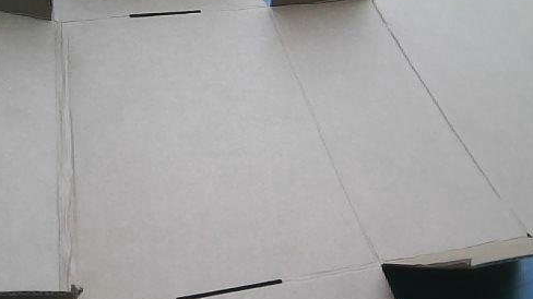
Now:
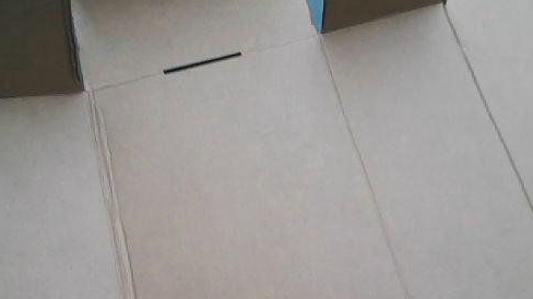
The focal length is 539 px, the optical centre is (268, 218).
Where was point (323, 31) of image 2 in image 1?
[272, 4]
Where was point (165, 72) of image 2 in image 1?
[131, 16]
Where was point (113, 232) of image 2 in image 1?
[59, 116]
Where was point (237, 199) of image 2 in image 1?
[186, 102]
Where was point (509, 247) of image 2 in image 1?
[433, 151]
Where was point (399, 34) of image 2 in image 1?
[336, 13]
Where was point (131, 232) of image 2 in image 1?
[78, 117]
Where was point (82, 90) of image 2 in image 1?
[51, 19]
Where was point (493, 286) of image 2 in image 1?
[420, 177]
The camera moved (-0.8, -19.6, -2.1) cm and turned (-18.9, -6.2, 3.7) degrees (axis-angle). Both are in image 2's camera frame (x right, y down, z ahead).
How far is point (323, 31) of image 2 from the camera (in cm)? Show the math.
In image 1: (272, 4)
Lens distortion: small
Without the rotation = (272, 4) rotated by (18.9, 6.2, -3.7) degrees = (315, -247)
Shift in y = -247 - 31 = -278 px
Pixels from centre = -247 - 218 = -465 px
Depth = (focal length * move down - pixels from centre * move ahead) / shift = (539 * (-19.6) - (-465) * (-2.1)) / (-278) = (-10564.4 - 976.5) / (-278) = -11540.9 / (-278) = 41.5 cm
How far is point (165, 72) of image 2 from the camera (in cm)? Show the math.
In image 1: (131, 16)
Lens distortion: small
Without the rotation = (131, 16) rotated by (18.9, 6.2, -3.7) degrees = (149, -206)
Shift in y = -206 - 72 = -278 px
Pixels from centre = -206 - 218 = -424 px
Depth = (focal length * move down - pixels from centre * move ahead) / shift = (539 * (-19.6) - (-424) * (-2.1)) / (-278) = (-10564.4 - 890.4) / (-278) = -11454.8 / (-278) = 41.2 cm
